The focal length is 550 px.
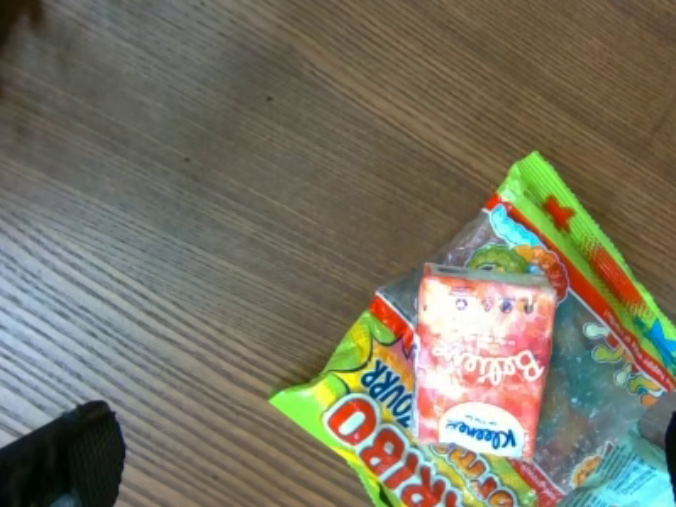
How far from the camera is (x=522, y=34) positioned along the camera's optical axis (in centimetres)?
23.8

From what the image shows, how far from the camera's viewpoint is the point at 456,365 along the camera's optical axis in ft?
0.692

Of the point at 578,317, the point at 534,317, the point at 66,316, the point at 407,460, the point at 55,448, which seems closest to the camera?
the point at 55,448

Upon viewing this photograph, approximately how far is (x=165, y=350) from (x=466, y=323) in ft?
0.478

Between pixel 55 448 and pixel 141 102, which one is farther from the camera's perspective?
pixel 141 102

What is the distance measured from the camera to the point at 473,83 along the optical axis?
0.795ft

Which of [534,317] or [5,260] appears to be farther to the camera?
[5,260]

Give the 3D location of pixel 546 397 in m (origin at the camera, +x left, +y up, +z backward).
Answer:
(-0.090, -0.062, -0.231)

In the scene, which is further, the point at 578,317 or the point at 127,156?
the point at 127,156

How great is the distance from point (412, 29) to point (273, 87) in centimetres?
6.7

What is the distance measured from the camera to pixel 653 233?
0.824ft

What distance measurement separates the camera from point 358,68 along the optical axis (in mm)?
243

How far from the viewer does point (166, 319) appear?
0.268 metres

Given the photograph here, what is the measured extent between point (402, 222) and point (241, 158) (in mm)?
79

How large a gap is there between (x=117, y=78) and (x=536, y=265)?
0.198m

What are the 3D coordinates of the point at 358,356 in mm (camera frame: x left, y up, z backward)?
(-10, -46, -246)

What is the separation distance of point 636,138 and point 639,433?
0.492 ft

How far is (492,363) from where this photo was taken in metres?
0.206

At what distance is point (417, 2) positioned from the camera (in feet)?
0.779

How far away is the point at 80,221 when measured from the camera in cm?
26.1

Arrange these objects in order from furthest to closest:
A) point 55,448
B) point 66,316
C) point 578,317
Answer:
point 66,316 > point 578,317 > point 55,448

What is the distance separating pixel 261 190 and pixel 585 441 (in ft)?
0.601

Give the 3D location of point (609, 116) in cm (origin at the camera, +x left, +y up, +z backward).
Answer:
(-12.6, 6.4, -24.2)
